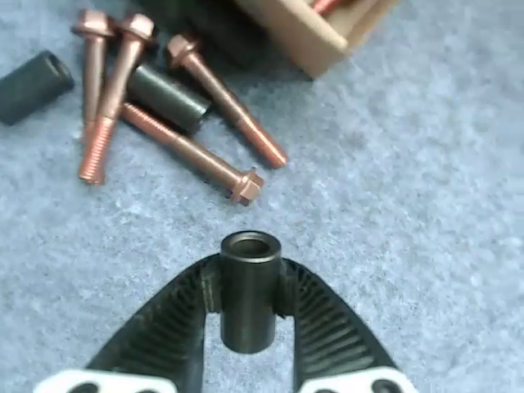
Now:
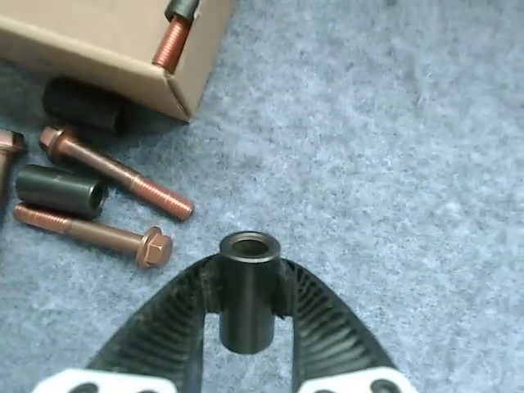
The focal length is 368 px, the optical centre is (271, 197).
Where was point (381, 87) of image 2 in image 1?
[504, 112]
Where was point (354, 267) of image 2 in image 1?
[408, 263]
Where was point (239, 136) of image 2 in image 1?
[355, 111]
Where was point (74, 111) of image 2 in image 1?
[213, 31]
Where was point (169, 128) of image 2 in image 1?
[291, 79]
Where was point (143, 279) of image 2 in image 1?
[220, 213]
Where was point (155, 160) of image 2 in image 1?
[267, 105]
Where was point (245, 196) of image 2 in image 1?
[339, 170]
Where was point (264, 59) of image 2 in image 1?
[408, 41]
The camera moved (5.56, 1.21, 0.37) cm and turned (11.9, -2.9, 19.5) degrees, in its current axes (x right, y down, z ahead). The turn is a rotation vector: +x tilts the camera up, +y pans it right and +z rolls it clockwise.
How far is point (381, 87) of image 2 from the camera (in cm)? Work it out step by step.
In image 1: (504, 112)
Lens distortion: small
With the camera's turn undone = (504, 112) rotated by (-11.9, 2.9, -19.5) degrees = (490, 113)
Disparity in x = 490 - 381 = 109 px
Pixels from centre = 490 - 271 = 219 px
Depth = (focal length · move right - pixels from centre · move ahead) / disparity = (368 · 5.56 - 219 · 0.37) / 109 = (2046.08 - 81.03) / 109 = 1965.05 / 109 = 18.0 cm
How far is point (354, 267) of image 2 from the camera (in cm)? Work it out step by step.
In image 1: (408, 263)
Lens distortion: small
With the camera's turn undone = (408, 263) rotated by (-11.9, 2.9, -19.5) degrees = (465, 289)
Disparity in x = 465 - 354 = 111 px
Pixels from centre = 465 - 271 = 194 px
Depth = (focal length · move right - pixels from centre · move ahead) / disparity = (368 · 5.56 - 194 · 0.37) / 111 = (2046.08 - 71.78) / 111 = 1974.3 / 111 = 17.8 cm
